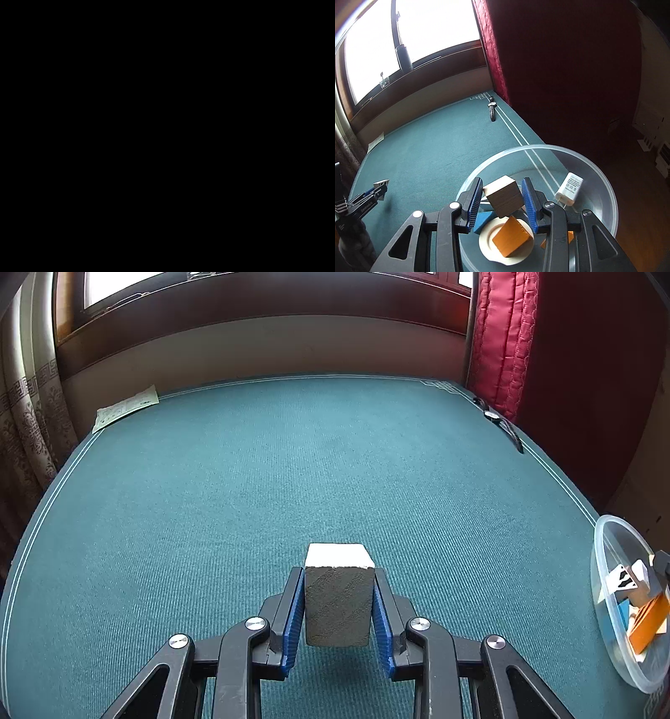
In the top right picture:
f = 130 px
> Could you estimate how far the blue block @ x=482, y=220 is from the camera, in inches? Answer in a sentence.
From where the picture was taken, the blue block @ x=482, y=220 is about 5.5 inches away.
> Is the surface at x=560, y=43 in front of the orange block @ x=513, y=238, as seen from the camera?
no
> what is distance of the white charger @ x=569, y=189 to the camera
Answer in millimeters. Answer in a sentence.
The white charger @ x=569, y=189 lies at roughly 155 millimeters from the camera.
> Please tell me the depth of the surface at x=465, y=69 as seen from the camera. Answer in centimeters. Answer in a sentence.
The z-distance from the camera to the surface at x=465, y=69 is 52.2 centimeters.
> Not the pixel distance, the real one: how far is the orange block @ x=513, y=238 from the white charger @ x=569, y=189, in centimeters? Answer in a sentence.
As the crow flies, the orange block @ x=513, y=238 to the white charger @ x=569, y=189 is 10.2 centimeters.
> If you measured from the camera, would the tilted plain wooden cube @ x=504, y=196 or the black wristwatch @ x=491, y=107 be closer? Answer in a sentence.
For the tilted plain wooden cube @ x=504, y=196 versus the black wristwatch @ x=491, y=107, closer to the camera is the tilted plain wooden cube.
